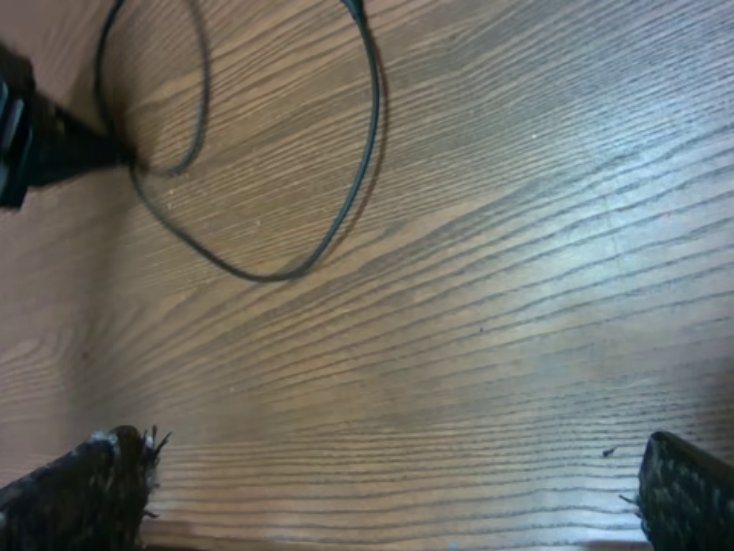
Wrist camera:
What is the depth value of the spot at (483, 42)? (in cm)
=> Approximately 25.6 centimetres.
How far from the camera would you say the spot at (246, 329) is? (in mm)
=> Approximately 366 millimetres.
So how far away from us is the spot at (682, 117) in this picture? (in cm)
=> Approximately 20.8 centimetres.
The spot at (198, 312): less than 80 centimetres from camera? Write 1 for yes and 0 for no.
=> 1
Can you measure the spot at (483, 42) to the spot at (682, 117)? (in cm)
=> Approximately 10.6 centimetres.
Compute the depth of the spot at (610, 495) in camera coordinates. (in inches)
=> Approximately 9.2 inches.
